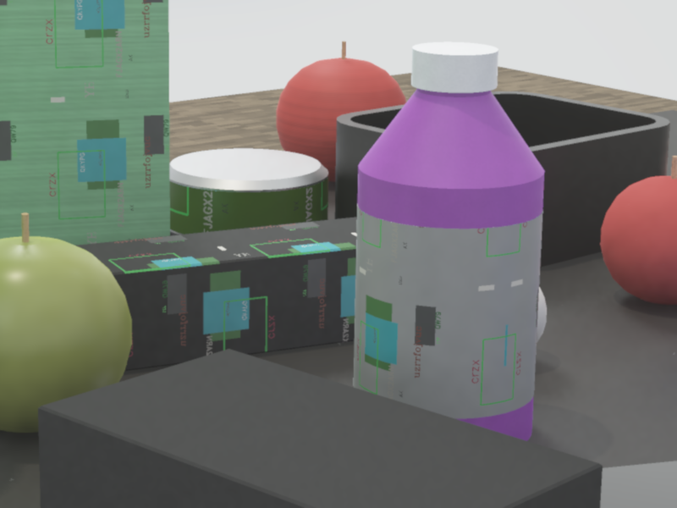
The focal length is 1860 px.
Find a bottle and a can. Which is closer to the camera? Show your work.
Bottle: at (450, 249), depth ~ 63.4 cm
Can: at (245, 190), depth ~ 91.5 cm
Comparison: 63.4 < 91.5
Closer: bottle
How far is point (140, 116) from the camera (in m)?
0.819
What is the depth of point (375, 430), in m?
0.567
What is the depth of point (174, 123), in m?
5.904
